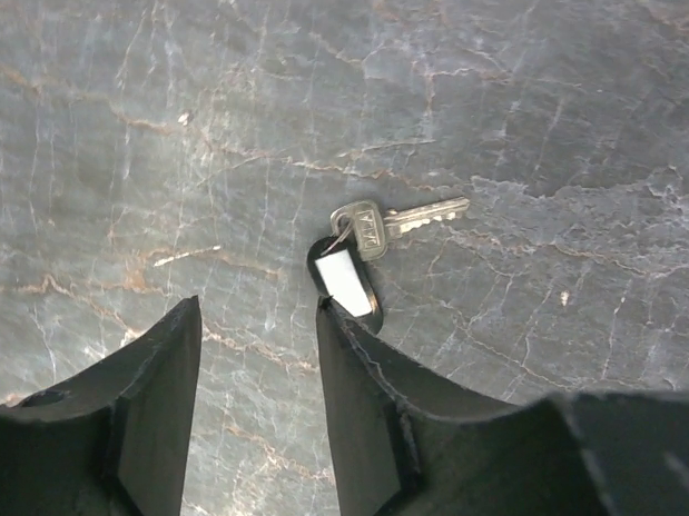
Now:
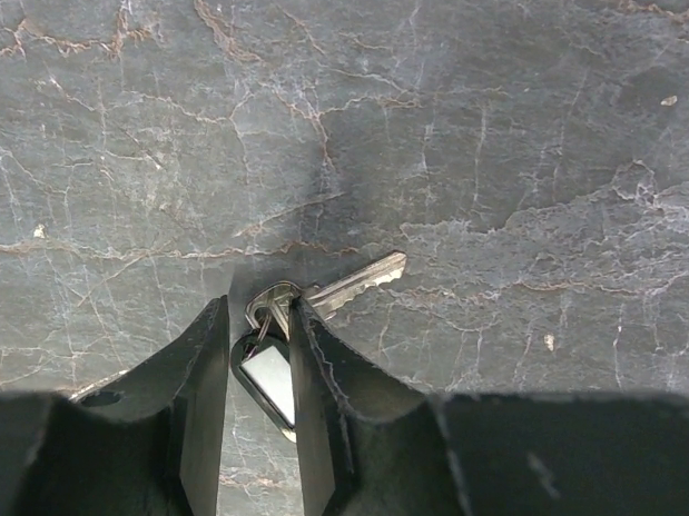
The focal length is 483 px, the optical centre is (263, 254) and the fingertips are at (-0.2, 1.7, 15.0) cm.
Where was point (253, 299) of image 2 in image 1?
[340, 210]
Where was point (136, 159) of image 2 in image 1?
[278, 77]
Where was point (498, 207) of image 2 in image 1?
[552, 179]
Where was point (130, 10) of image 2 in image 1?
out of view
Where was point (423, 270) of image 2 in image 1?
[479, 217]
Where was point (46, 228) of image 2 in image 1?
[190, 117]
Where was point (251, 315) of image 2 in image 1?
[334, 221]
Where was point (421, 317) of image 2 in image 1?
[468, 255]
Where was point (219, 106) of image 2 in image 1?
[357, 50]
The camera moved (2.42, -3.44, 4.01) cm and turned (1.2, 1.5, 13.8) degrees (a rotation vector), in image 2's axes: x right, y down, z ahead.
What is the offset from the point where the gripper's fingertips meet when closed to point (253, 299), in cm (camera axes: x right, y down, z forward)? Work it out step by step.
In image 1: (340, 210)
Lens distortion: small
With the camera's turn undone = (340, 210) rotated by (-1.2, -1.5, -13.8) degrees = (316, 205)
Disparity in y = 205 - 299 = -94 px
Pixels from centre = 205 - 254 = -49 px
Depth = (focal length × move down - pixels from centre × move ahead) / disparity = (483 × (-3.44) - (-49) × 4.01) / (-94) = (-1661.52 - (-196.49)) / (-94) = -1465.03 / (-94) = 15.6 cm
Right of the camera = (x - centre x) × depth / focal length = (253 - 263) × 15.6 / 483 = -0.3 cm
Down from the camera = (y - centre y) × depth / focal length = (299 - 254) × 15.6 / 483 = 1.5 cm
Offset = (right, down, depth) - fingertips = (-0.3, 1.5, 15.6) - (-0.2, 1.7, 15.0) = (-0.1, -0.2, 0.6) cm
If I closed now, would that point be between the fingertips? maybe
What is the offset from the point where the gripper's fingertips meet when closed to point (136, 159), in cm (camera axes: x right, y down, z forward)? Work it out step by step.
In image 1: (278, 77)
Lens distortion: small
With the camera's turn undone = (278, 77) rotated by (-1.2, -1.5, -13.8) degrees = (224, 91)
Disparity in x = 224 - 136 = 88 px
Pixels from centre = 224 - 263 = -39 px
Depth = (focal length × move right - pixels from centre × move ahead) / disparity = (483 × 2.42 - (-39) × 4.01) / 88 = (1168.86 - (-156.39)) / 88 = 1325.25 / 88 = 15.1 cm
Right of the camera = (x - centre x) × depth / focal length = (136 - 263) × 15.1 / 483 = -4.0 cm
Down from the camera = (y - centre y) × depth / focal length = (159 - 254) × 15.1 / 483 = -3.0 cm
Offset = (right, down, depth) - fingertips = (-4.0, -3.0, 15.1) - (-0.2, 1.7, 15.0) = (-3.8, -4.7, 0.1) cm
If I closed now, would that point be between the fingertips? no
